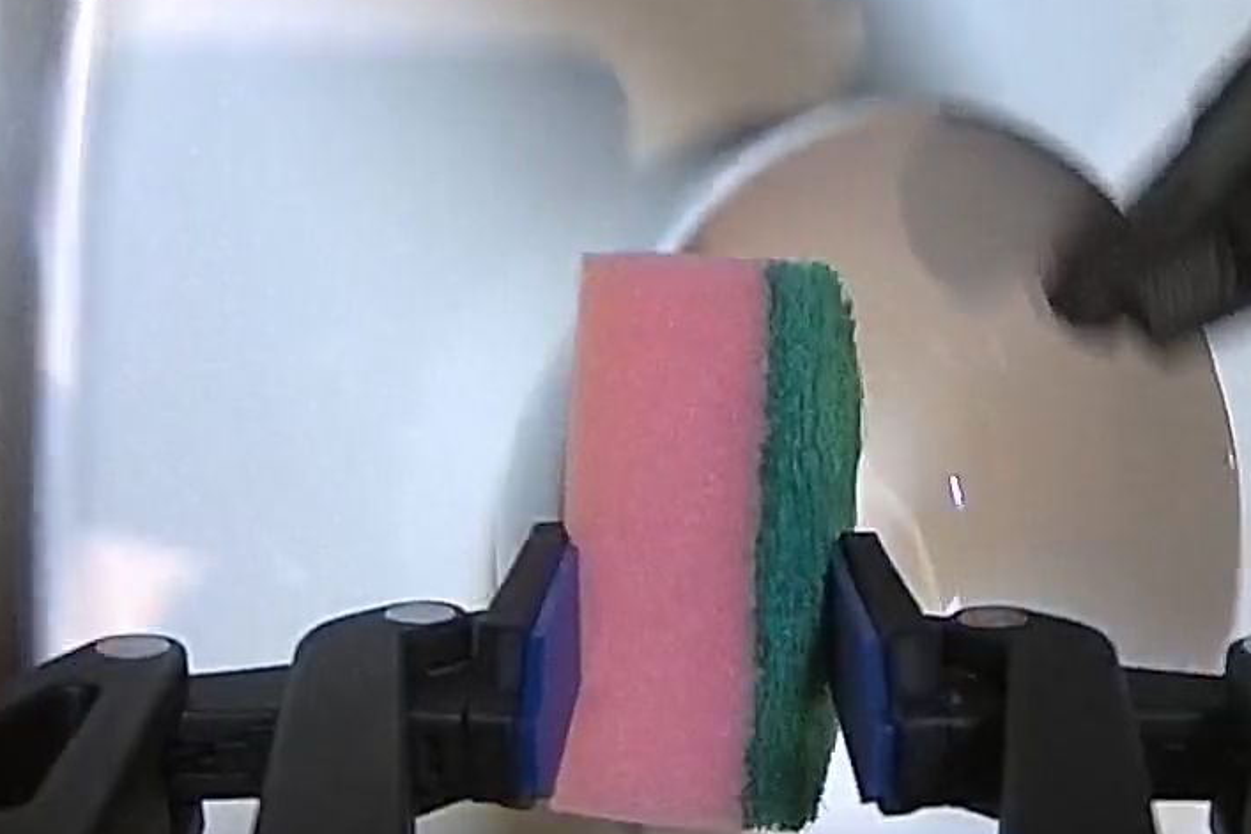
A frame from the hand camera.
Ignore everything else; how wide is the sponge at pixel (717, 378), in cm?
2.7

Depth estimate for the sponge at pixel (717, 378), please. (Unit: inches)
5.3

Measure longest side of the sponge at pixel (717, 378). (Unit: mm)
59

